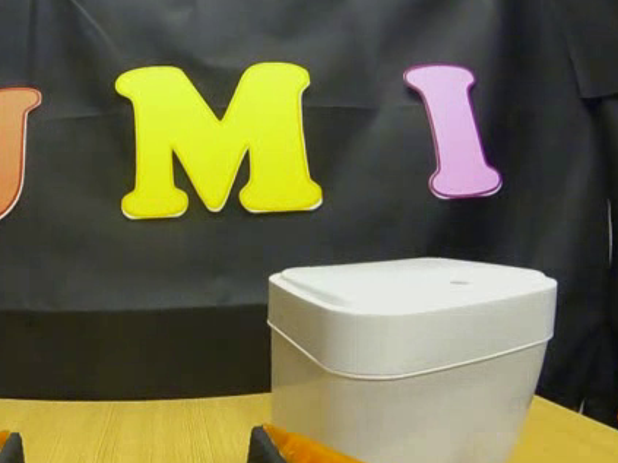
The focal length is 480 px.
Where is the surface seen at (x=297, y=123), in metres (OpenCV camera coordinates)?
(-0.012, -0.206, 0.779)

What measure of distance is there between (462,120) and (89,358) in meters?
0.827

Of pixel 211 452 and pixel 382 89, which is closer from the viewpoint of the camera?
pixel 211 452

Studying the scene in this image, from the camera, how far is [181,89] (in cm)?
70.9

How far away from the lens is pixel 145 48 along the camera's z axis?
27.31 inches

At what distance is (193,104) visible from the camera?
714 mm

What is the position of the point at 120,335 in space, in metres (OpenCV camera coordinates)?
(-0.277, 0.180, 0.644)

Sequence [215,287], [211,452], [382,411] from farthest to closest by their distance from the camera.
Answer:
[215,287], [211,452], [382,411]

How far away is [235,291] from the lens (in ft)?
2.313

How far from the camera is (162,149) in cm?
69.0

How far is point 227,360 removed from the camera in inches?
27.36

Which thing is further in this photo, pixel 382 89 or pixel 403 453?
pixel 382 89

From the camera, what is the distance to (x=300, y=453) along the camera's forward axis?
0.128 metres

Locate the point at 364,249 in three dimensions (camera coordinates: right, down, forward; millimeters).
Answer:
(96, 33, 798)

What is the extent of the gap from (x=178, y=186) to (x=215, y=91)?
0.194 m

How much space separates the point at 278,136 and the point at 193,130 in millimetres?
141

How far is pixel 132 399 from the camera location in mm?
652

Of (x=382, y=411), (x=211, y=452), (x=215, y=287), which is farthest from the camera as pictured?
(x=215, y=287)

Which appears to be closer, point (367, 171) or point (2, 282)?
point (2, 282)

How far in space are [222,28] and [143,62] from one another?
0.524 feet

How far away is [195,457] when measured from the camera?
0.470 metres

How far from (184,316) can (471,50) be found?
803 mm

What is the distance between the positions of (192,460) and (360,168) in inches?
22.86
